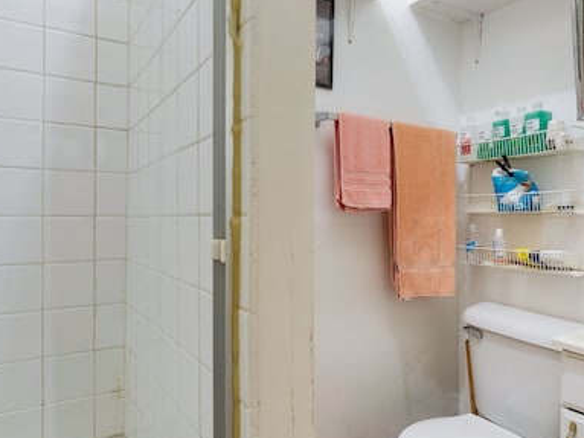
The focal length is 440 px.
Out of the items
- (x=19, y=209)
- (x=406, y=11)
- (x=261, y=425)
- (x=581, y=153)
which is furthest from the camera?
(x=406, y=11)

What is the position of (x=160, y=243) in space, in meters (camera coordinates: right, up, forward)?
(-0.27, -0.05, 0.90)

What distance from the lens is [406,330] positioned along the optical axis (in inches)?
68.3

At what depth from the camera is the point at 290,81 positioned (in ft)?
1.78

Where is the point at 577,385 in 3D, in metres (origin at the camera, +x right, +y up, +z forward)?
(0.74, -0.43, 1.11)

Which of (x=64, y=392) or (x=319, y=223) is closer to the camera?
(x=64, y=392)

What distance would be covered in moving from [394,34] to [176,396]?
1.51m

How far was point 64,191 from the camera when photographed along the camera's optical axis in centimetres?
113

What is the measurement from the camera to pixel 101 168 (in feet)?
3.86

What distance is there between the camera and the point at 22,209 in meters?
1.08

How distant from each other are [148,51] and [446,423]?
57.0 inches

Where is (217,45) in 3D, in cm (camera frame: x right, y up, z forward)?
(-10, 23, 58)

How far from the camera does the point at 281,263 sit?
54 cm

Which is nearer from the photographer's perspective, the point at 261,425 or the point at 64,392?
the point at 261,425

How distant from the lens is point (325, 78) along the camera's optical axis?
1544 millimetres

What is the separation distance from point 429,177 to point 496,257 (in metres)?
0.39

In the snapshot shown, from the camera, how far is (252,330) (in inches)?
20.6

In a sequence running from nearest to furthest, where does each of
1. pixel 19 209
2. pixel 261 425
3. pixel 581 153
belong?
pixel 261 425
pixel 19 209
pixel 581 153

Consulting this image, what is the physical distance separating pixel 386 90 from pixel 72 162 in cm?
114

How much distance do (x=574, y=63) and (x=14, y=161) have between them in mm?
1650

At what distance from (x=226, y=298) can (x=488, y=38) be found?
172cm

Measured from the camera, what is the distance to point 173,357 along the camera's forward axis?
2.65ft
